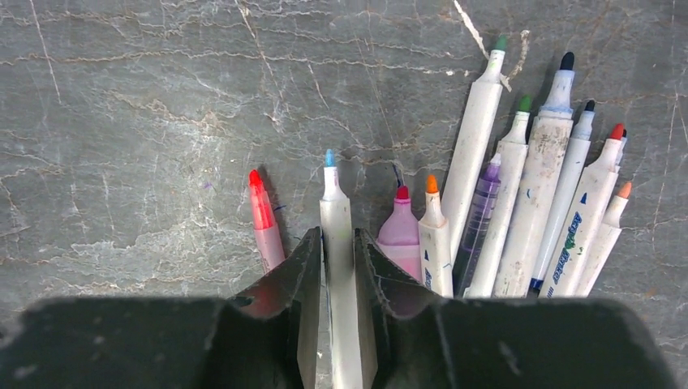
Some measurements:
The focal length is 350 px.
What is the Euclidean distance from the gripper fingertips to the white pen @ (334,203)?
1.6 cm
